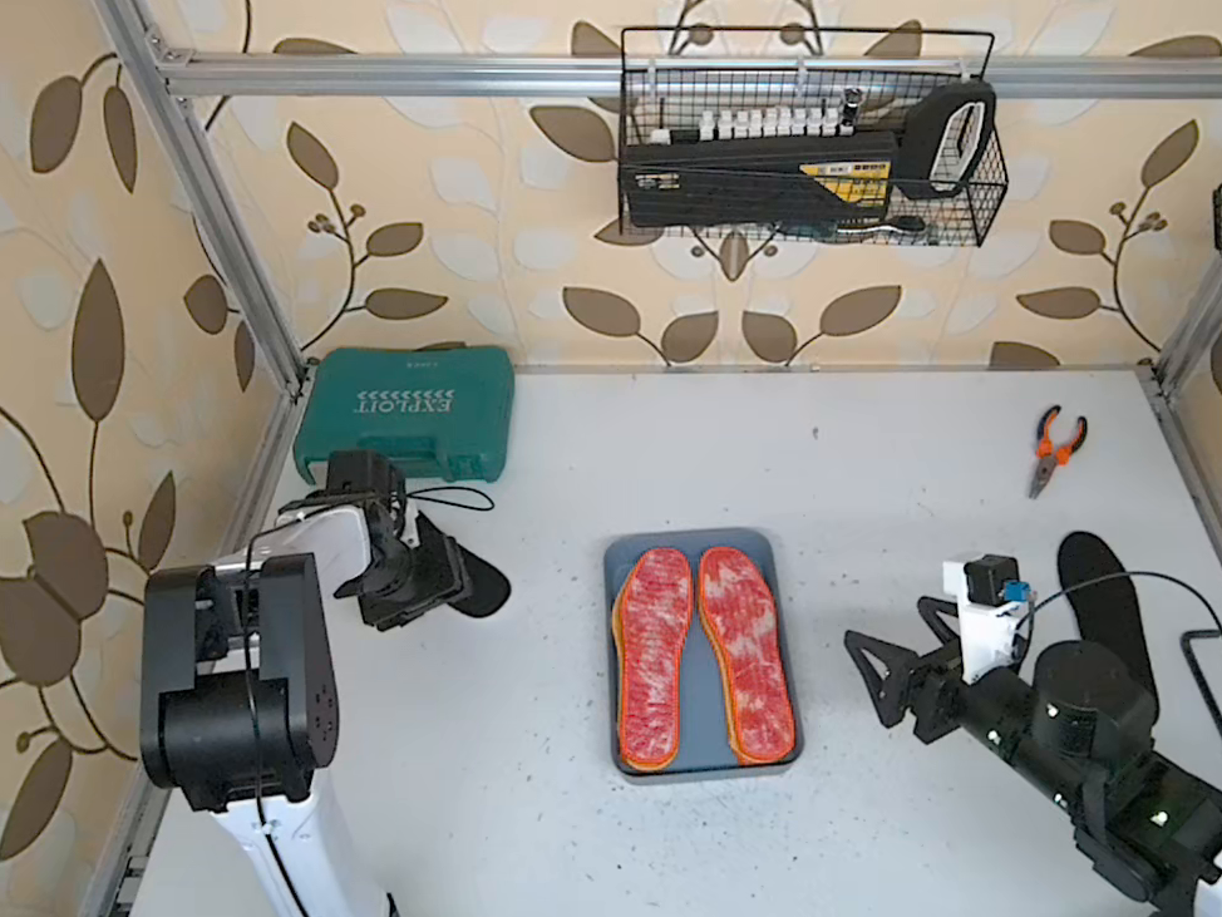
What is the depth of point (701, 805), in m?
0.87
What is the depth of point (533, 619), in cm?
100.5
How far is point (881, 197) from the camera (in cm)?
86.0
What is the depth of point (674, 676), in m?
0.93
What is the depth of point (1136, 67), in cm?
93.2
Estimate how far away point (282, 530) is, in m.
0.66
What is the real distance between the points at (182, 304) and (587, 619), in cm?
57.5
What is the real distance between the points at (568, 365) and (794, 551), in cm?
42.1
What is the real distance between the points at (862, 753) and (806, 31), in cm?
71.5
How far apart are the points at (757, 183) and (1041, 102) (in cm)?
35.8
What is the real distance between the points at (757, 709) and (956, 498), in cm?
38.0
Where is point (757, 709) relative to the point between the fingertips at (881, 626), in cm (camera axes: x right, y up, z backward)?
-9.4, -10.3, -12.4
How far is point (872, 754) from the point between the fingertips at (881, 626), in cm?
18.8
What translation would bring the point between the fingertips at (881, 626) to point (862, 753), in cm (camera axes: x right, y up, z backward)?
0.9, -14.6, -12.4
